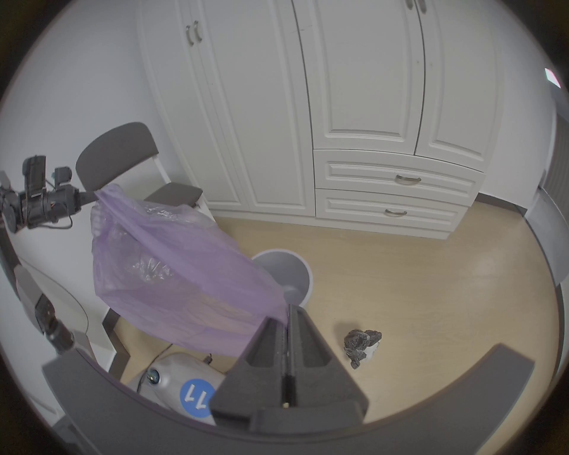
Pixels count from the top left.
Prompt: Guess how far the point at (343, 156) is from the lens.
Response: 544 mm

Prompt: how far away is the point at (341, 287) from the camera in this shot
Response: 605 mm

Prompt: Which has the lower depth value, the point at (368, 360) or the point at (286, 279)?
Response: the point at (368, 360)

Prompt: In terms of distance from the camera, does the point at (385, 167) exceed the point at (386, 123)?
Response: yes

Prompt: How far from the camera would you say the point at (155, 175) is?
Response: 805 mm

